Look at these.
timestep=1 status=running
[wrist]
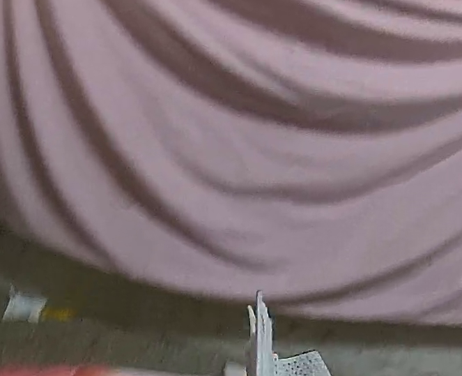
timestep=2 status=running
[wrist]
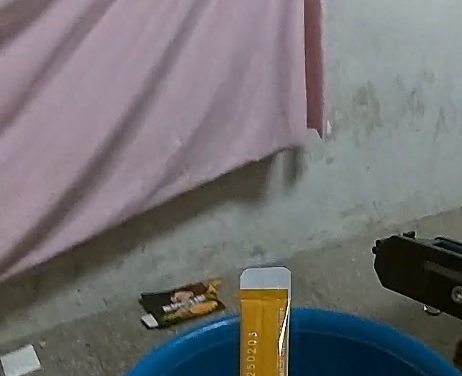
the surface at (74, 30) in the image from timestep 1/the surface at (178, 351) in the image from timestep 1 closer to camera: the surface at (74, 30) in the image from timestep 1
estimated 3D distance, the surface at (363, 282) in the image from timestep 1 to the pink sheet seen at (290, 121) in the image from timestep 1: 43.8 cm
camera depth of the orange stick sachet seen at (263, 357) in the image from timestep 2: 10.7 cm
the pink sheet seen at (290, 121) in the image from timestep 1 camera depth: 100.5 cm
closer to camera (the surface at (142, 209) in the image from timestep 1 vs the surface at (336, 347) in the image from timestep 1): the surface at (142, 209) in the image from timestep 1
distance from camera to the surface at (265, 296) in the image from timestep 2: 11.5 cm
